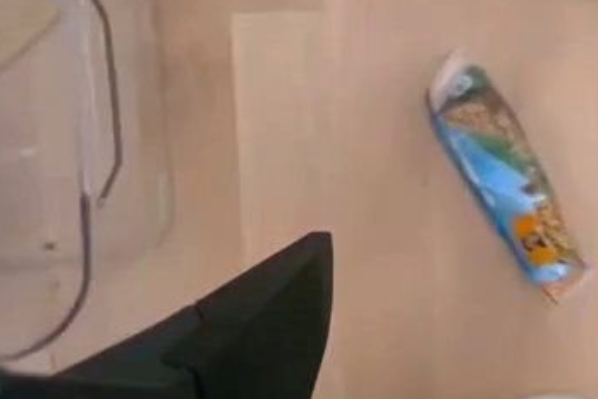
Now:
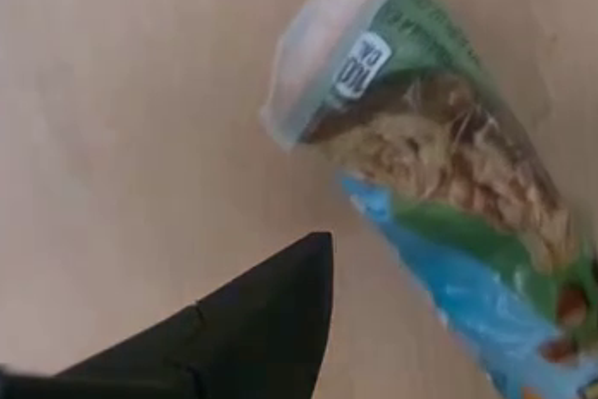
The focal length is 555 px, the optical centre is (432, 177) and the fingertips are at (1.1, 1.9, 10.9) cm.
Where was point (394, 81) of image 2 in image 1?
[471, 91]
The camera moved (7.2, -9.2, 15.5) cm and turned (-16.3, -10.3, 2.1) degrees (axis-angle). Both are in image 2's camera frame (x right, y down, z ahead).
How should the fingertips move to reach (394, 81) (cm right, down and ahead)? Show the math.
Same point in image 1: (471, 91)
Lens distortion: small
With the camera's turn undone = (471, 91) rotated by (16.3, 10.3, -2.1) degrees = (576, -93)
Disparity in x = 576 - 394 = 182 px
Pixels from centre = 576 - 432 = 144 px
Depth = (focal length · move right - pixels from centre · move ahead) / disparity = (555 · 7.2 - 144 · 15.5) / 182 = (3996 - 2232) / 182 = 1764 / 182 = 9.7 cm
Right of the camera = (x - centre x) · depth / focal length = (394 - 432) · 9.7 / 555 = -0.7 cm
Down from the camera = (y - centre y) · depth / focal length = (81 - 177) · 9.7 / 555 = -1.7 cm
From the fingertips = (right, down, depth) - fingertips = (-0.7, -1.7, 9.7) - (1.1, 1.9, 10.9) = (-1.8, -3.6, -1.2) cm
Between the fingers? no
